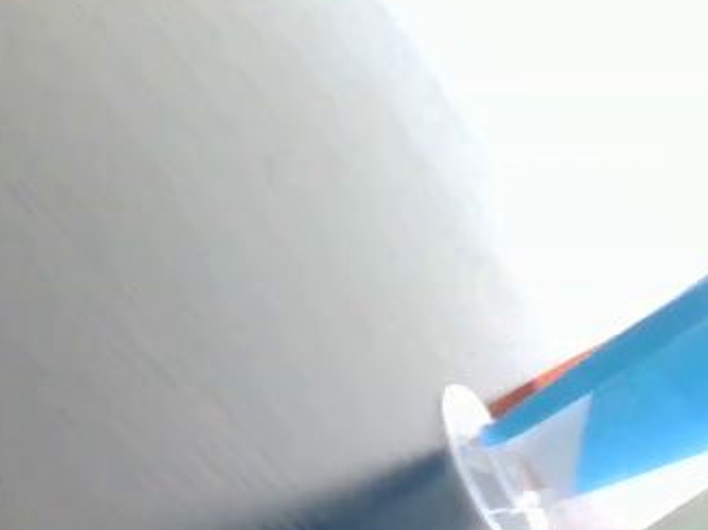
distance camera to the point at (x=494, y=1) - 62.1 centimeters.
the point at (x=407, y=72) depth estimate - 57.6 centimeters.
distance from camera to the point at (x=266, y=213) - 30.1 centimeters.
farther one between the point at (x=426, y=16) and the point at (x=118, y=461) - The point at (x=426, y=16).
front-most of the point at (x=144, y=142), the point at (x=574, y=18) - The point at (x=144, y=142).
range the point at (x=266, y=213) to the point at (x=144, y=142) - 5.0 centimeters.
